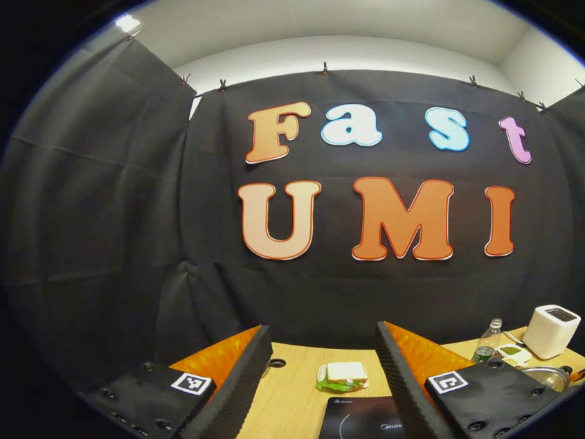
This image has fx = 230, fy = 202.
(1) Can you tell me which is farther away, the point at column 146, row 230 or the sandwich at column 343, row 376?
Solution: the point at column 146, row 230
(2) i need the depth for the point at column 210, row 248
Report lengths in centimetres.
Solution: 87.8 cm
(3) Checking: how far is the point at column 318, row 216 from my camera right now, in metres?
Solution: 0.755 m
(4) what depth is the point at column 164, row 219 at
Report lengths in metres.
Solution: 0.757 m
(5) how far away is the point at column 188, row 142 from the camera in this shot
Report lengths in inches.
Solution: 36.7 in
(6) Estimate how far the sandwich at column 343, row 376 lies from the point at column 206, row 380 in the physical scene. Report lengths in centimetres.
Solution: 54.7 cm
